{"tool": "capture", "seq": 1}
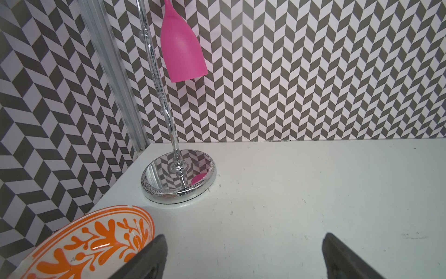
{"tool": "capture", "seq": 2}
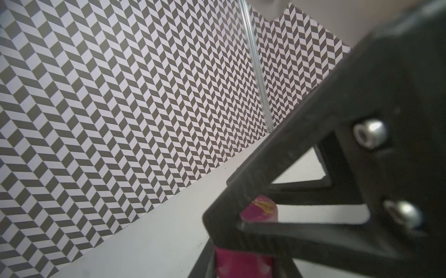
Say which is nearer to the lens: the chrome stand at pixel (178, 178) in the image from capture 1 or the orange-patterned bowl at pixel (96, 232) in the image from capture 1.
The orange-patterned bowl
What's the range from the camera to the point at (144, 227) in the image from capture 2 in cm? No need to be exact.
Around 44 centimeters
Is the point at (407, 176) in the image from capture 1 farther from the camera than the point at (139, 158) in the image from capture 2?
Nope
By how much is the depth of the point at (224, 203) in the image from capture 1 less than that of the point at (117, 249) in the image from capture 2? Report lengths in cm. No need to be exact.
11 centimeters
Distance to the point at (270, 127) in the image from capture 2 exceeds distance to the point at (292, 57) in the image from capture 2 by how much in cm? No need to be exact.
Around 20 centimeters
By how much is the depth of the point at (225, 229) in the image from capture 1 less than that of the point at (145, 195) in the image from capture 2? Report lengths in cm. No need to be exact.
28 centimeters
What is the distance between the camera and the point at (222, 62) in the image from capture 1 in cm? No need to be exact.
Around 39 centimeters
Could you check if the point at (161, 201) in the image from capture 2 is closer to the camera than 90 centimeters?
Yep
